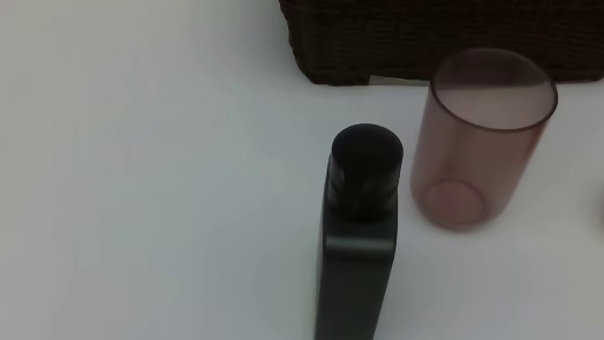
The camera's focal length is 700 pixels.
The mauve cup — real length in cm? Use a full sentence.
End to end, the mauve cup spans about 11 cm.
